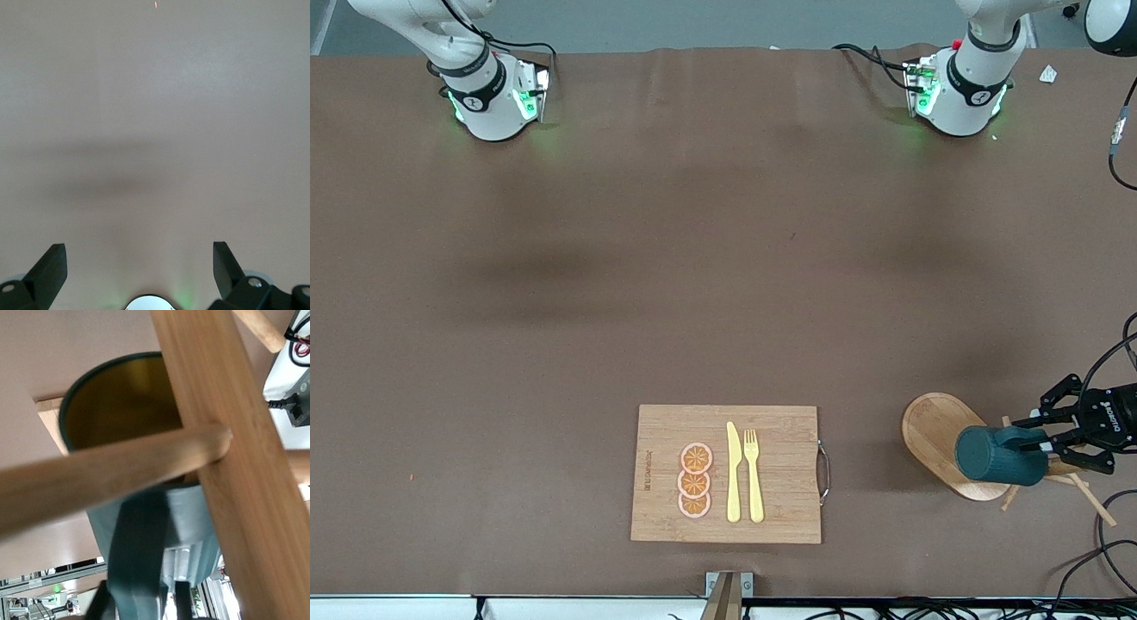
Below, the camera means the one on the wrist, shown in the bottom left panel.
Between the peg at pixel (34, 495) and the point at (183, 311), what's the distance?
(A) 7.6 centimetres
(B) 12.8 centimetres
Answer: A
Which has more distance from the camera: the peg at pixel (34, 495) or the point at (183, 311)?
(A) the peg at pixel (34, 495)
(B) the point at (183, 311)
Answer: B
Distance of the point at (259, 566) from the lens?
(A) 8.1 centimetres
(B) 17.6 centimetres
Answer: A
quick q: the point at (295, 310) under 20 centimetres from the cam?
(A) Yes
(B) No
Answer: B
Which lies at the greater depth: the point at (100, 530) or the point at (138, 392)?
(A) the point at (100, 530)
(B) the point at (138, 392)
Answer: B
